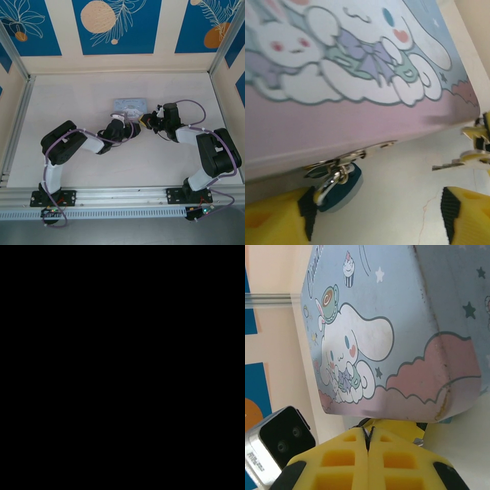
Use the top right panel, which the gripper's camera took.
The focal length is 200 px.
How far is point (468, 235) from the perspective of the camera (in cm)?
6.7

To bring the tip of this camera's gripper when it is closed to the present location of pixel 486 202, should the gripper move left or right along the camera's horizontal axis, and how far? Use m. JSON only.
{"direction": "right", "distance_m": 0.038}

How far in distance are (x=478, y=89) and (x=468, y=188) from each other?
0.242 meters

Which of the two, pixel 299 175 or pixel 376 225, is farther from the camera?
pixel 376 225

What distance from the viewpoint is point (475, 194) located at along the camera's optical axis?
79 millimetres

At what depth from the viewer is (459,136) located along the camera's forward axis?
0.843 ft

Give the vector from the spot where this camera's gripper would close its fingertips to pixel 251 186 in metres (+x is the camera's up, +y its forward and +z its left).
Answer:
(0.004, 0.001, 0.059)

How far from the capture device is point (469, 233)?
2.58 inches

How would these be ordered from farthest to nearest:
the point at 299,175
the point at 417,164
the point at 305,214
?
the point at 417,164 → the point at 299,175 → the point at 305,214

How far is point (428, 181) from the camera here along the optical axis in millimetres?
180

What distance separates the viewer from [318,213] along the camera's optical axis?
10.9cm

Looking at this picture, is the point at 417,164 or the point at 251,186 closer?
the point at 251,186

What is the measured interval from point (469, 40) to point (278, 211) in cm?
56.3

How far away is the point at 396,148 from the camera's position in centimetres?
16.8

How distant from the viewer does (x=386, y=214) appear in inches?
5.43

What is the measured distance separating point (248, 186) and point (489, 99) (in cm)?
45.5

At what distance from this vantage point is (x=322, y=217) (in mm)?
110

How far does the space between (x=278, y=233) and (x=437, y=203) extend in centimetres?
15.2

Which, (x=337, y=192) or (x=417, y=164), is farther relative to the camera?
(x=417, y=164)

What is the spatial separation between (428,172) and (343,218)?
0.098 meters

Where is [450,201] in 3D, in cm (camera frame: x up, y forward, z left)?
(-3.3, 8.2, -3.5)

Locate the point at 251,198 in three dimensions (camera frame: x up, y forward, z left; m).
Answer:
(-0.034, 0.093, 0.053)

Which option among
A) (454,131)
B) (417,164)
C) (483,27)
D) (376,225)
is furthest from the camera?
(483,27)

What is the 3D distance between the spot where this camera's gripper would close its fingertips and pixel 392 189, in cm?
6.0

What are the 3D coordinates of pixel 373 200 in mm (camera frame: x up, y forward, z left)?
(-52, 135, -4)

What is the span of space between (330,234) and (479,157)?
0.086 meters

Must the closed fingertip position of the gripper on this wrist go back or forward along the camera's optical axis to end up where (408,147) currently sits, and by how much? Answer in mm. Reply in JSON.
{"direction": "forward", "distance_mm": 85}
